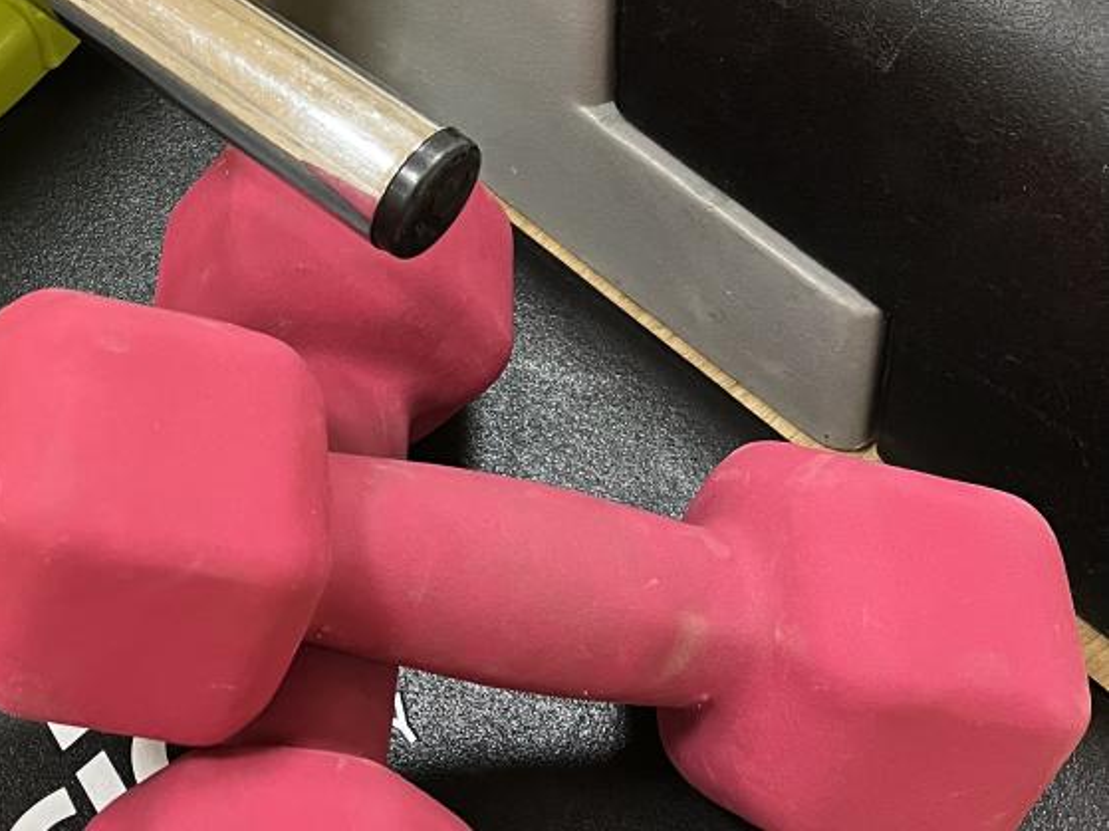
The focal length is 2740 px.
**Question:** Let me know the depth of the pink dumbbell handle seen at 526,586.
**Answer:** 573 mm

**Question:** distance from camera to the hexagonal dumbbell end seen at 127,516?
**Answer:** 529 mm

